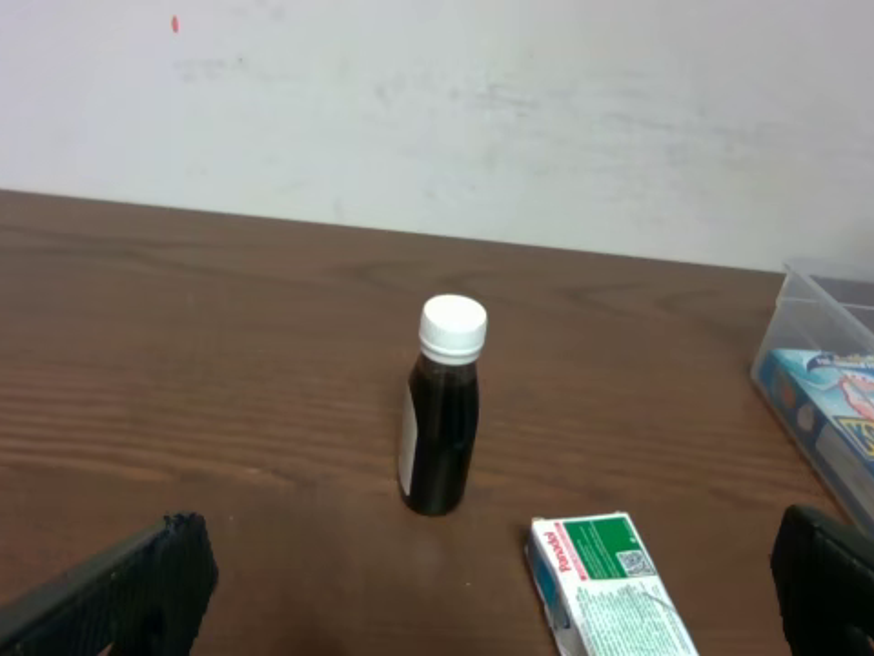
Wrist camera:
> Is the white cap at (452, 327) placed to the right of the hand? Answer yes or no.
No.
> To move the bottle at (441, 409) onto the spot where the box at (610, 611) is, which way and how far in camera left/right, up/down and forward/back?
Right: 0.072 m, then down: 0.079 m, then back: 0.034 m.
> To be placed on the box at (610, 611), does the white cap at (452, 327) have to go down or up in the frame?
Down.
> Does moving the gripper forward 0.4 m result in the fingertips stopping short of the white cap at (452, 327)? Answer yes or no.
No.
